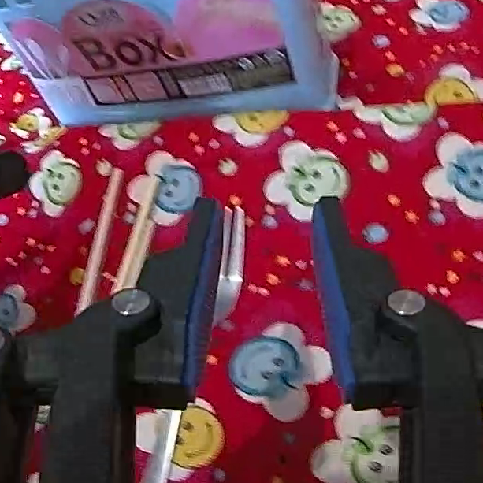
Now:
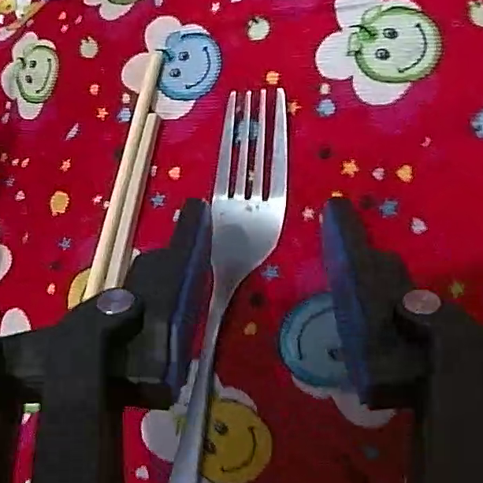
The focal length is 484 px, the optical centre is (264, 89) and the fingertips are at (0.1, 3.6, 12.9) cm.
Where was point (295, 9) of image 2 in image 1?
[254, 155]
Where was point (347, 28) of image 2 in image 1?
[287, 170]
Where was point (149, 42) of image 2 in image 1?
[149, 169]
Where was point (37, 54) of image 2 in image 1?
[63, 169]
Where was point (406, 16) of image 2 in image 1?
[327, 163]
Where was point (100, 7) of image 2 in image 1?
[113, 139]
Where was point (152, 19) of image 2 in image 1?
[152, 152]
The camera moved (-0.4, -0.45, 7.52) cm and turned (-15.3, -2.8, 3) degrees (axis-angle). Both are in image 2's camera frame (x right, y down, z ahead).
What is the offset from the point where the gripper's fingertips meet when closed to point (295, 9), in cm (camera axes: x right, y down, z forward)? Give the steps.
Match in image 1: (254, 155)
Lens distortion: too large to triangulate
Depth by eye ≈ 16.0 cm
Right of the camera = (x - centre x) · depth / focal length = (295 - 264) · 16.0 / 484 = 1.0 cm
Down from the camera = (y - centre y) · depth / focal length = (9 - 89) · 16.0 / 484 = -2.6 cm
From the fingertips = (right, down, depth) - fingertips = (1.0, -2.6, 16.0) - (0.1, 3.6, 12.9) = (0.9, -6.2, 3.1) cm
If I closed now, would that point be between the fingertips? no
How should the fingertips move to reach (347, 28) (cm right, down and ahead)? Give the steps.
Match in image 1: (287, 170)
Lens distortion: small
With the camera's turn undone = (287, 170) rotated by (15.3, 2.8, -3) degrees = (311, 38)
Parallax in x = 311 - 347 = -36 px
Pixels from centre = 311 - 264 = 47 px
Depth = (focal length · move right - pixels from centre · move ahead) / parallax = (484 · (-0.4) - 47 · 7.52) / (-36) = (-193.6 - 353.44) / (-36) = -547.04 / (-36) = 15.2 cm
Right of the camera = (x - centre x) · depth / focal length = (347 - 264) · 15.2 / 484 = 2.6 cm
Down from the camera = (y - centre y) · depth / focal length = (28 - 89) · 15.2 / 484 = -1.9 cm
From the fingertips = (right, down, depth) - fingertips = (2.6, -1.9, 15.2) - (0.1, 3.6, 12.9) = (2.5, -5.5, 2.3) cm
If I closed now, would that point be between the fingertips? no
